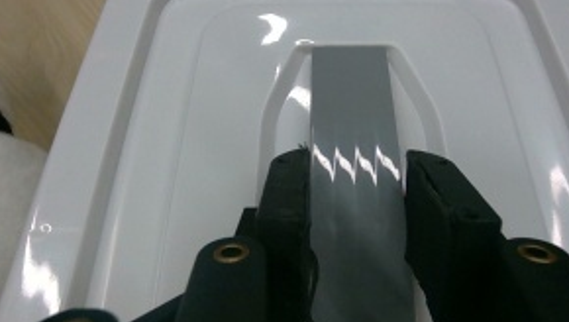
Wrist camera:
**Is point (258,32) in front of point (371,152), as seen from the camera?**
no

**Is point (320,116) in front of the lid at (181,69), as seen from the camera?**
yes

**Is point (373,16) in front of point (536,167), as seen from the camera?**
no

